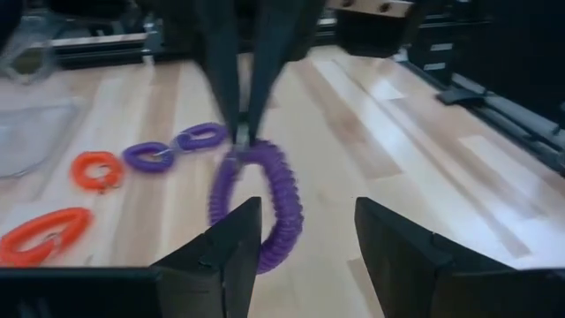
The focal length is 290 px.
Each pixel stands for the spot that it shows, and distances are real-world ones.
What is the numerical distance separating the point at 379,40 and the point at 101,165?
0.285 metres

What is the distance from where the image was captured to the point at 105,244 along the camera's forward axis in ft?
0.733

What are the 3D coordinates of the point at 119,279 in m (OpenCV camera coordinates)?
(-0.020, 0.015, 0.035)

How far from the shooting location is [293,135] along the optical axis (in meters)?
0.336

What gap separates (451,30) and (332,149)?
0.500 m

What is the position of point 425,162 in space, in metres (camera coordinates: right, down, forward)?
(0.146, 0.001, 0.296)

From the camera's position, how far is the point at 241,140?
0.352 feet

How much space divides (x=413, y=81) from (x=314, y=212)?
12.43 inches

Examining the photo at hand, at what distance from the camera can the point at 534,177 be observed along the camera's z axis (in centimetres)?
27.6

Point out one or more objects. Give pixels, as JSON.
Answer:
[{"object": "coil", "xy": [284, 194]}]

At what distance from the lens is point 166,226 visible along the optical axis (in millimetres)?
236

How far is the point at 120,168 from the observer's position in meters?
0.286

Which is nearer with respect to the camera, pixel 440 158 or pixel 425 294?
pixel 425 294

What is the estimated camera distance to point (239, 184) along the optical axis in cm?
27.4

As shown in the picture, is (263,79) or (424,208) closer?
(263,79)

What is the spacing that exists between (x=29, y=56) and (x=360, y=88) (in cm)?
40.0

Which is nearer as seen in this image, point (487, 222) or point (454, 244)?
point (454, 244)

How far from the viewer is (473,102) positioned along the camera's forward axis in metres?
0.386
